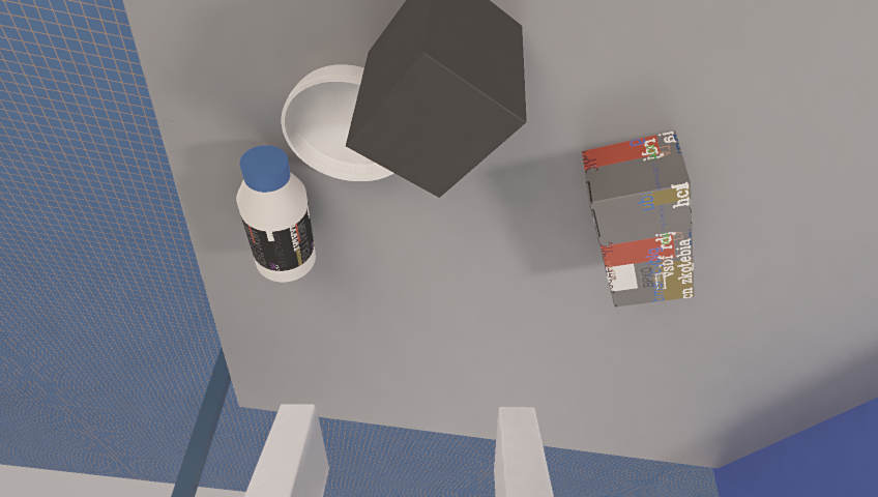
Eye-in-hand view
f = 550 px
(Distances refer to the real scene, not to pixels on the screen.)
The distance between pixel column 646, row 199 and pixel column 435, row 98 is 16 centimeters.
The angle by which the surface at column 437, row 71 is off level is 0°.
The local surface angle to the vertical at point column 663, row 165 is 0°.
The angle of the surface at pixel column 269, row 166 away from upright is 0°.
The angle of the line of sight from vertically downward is 53°.
